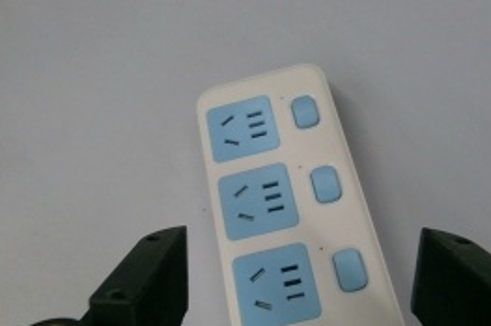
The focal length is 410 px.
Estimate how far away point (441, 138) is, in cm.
21.8
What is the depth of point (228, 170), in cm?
19.9
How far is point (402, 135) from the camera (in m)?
0.223
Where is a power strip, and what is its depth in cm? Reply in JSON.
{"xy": [318, 325], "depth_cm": 16.7}
